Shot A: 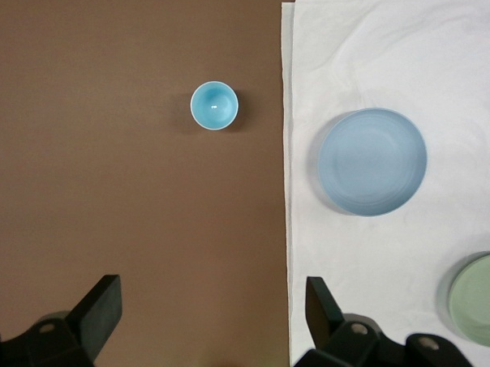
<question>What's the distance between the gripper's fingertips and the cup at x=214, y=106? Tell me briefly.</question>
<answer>About 45.0 cm straight-line.</answer>
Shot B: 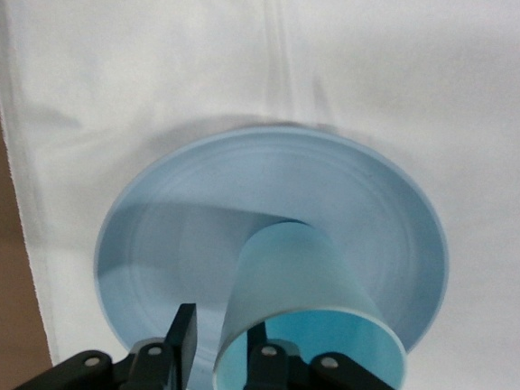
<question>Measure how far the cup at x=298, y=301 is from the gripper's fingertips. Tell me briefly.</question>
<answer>approx 5.7 cm</answer>
